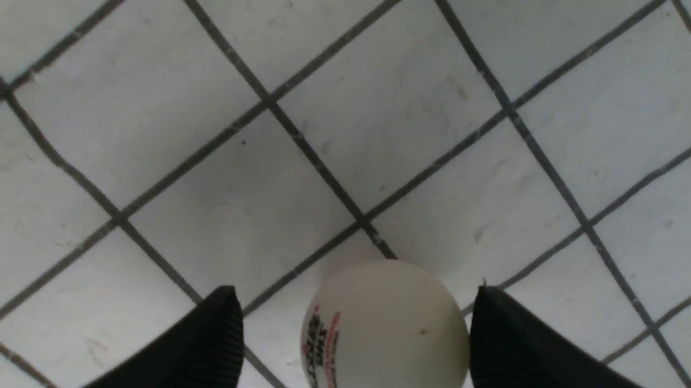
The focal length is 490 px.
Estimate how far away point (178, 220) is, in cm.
12.6
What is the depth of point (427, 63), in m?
0.12
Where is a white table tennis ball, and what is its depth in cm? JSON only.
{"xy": [385, 335], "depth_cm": 9.9}
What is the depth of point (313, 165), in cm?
12.5
